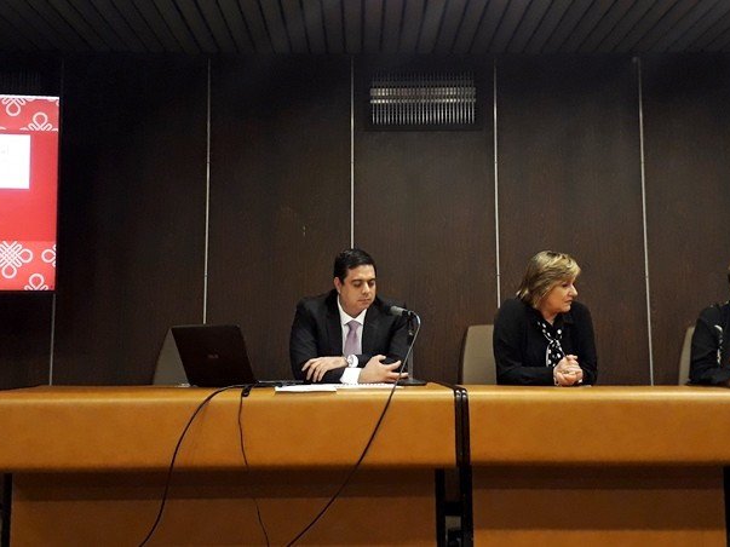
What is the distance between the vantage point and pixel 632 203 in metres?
4.12

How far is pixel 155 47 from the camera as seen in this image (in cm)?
397

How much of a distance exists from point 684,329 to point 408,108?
197cm

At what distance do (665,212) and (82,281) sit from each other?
327 centimetres

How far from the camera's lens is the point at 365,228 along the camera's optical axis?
4.08 m

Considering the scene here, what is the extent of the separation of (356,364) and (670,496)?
113cm

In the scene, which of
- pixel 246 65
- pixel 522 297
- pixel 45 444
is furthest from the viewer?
pixel 246 65

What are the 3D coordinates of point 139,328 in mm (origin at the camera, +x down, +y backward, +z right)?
(303, -3961, -1241)

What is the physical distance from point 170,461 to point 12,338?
246 cm

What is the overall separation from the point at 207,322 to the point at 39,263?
911mm

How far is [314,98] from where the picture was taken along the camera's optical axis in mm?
4104

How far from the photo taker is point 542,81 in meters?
4.15

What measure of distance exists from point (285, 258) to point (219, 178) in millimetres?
583

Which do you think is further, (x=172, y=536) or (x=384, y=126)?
(x=384, y=126)

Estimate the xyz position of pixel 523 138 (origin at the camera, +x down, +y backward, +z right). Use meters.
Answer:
(-0.77, -4.13, 0.90)

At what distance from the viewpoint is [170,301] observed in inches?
157

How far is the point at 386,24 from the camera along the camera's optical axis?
12.1 ft

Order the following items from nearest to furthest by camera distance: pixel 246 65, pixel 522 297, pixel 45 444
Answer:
pixel 45 444
pixel 522 297
pixel 246 65

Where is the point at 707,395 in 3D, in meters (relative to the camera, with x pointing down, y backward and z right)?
(0.33, -1.96, 0.92)

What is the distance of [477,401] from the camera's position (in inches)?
76.5

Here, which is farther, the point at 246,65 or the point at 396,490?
the point at 246,65

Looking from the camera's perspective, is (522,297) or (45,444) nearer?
(45,444)

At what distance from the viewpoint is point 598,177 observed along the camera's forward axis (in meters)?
4.13
